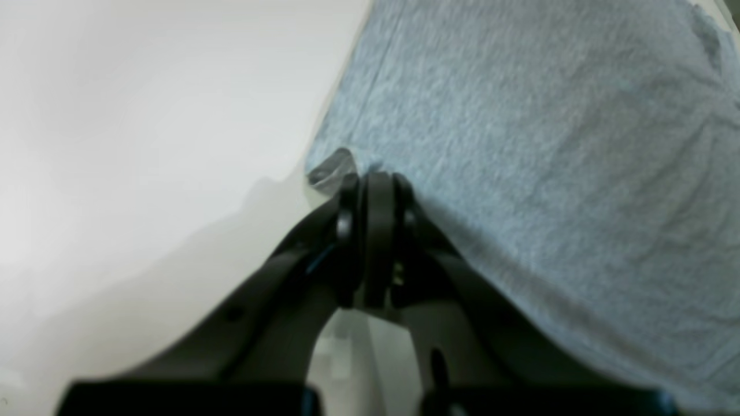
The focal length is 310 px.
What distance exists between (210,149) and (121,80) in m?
0.05

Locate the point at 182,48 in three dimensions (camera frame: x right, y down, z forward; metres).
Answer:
(-0.097, -0.082, 0.156)

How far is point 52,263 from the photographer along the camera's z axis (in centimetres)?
13.1

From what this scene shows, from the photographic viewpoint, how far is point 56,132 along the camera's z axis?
0.14 m

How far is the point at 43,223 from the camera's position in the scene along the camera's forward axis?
131 mm

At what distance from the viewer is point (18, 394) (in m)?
0.12

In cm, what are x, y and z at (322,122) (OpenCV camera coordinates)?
(-3.0, -5.0, 17.8)

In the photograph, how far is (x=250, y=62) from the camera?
168mm

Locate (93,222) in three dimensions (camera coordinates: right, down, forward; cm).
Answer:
(-12.5, 0.5, 13.7)

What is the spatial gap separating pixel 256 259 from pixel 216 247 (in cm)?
2.0

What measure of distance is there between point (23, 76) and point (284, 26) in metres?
0.12

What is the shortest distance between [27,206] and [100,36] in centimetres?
8.3

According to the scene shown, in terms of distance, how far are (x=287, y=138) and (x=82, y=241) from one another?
0.335 feet

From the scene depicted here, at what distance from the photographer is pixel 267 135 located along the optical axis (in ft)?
0.55

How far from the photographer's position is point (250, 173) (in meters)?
0.16

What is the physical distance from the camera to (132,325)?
13.8cm

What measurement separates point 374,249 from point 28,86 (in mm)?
168

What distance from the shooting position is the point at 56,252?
0.432ft
